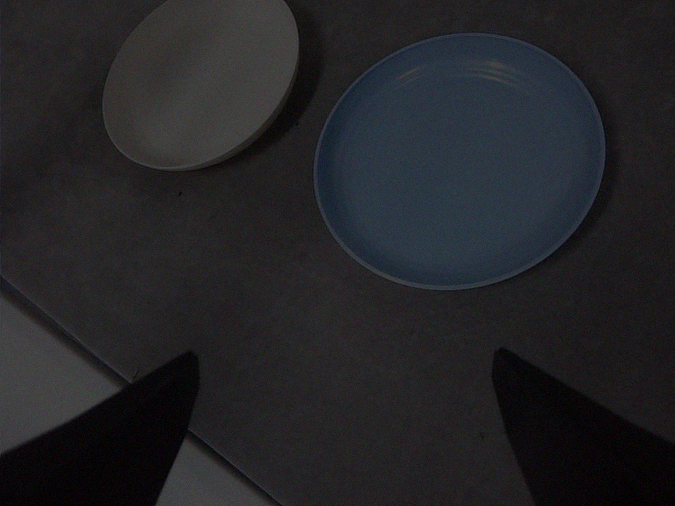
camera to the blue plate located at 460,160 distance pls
354 millimetres

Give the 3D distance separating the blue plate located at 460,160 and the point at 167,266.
256 millimetres

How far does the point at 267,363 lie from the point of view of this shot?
353 millimetres

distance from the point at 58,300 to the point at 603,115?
470 millimetres

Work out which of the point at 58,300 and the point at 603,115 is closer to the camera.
the point at 603,115

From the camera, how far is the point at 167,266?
406 millimetres

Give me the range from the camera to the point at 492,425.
298 millimetres

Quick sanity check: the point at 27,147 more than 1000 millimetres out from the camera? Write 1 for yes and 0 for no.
0

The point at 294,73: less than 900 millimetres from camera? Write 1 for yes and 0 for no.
1

